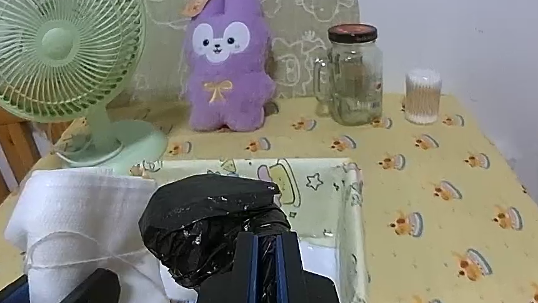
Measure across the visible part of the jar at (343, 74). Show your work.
True size: about 10.3 cm
Opposite edges: (313, 74), (382, 74)
Size in the image = 382 - 313 = 69 px
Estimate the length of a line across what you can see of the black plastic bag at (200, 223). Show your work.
True size: about 5.2 cm
Opposite edges: (152, 253), (266, 182)
Size in the image = sqrt((266 - 152)^2 + (253 - 182)^2) = 134 px
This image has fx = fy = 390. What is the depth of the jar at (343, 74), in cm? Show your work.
Depth = focal length * true size / size in the image = 390 * 10.3 / 69 = 58.2 cm
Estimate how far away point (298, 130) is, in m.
0.570
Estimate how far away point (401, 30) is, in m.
0.604
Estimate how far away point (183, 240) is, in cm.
13.3
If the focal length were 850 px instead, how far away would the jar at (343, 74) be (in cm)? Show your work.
Depth = focal length * true size / size in the image = 850 * 10.3 / 69 = 126.9 cm
